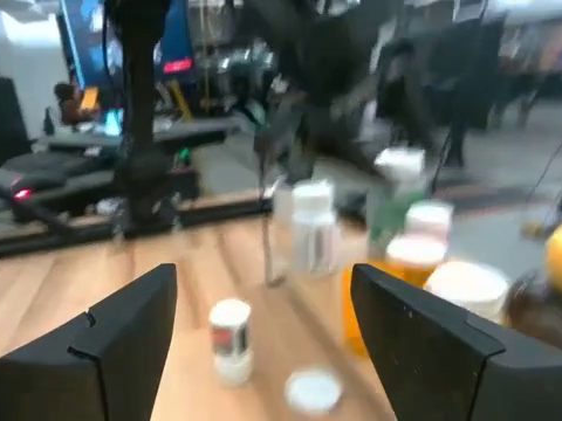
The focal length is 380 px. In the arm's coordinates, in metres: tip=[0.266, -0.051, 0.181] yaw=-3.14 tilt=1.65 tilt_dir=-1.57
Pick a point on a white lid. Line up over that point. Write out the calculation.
White lid: at (312, 387)
Spot straight below the gripper: below the picture
Error right in the picture ≈ 0.040 m
Error up in the picture ≈ 0.168 m
Picture right, in the arm's axes = (cos(yaw), sin(yaw)) = (cos(-3.14), sin(-3.14)) = (-1.000, -0.002)
Picture up, in the arm's axes = (-sin(yaw), cos(yaw)) = (0.002, -1.000)
Move = error right × picture right + error up × picture up = 0.040 × (-1.000, -0.002) + 0.168 × (0.002, -1.000) = (-0.040, -0.168) m
Target = tip + move = (0.266, -0.051) + (-0.040, -0.168) = (0.226, -0.219) m
Length of the move = √((-0.040)² + (-0.168)²) = 0.173 m
Lined up before moving (within 0.02 m)? 0.173 ≥ 0.02, so no
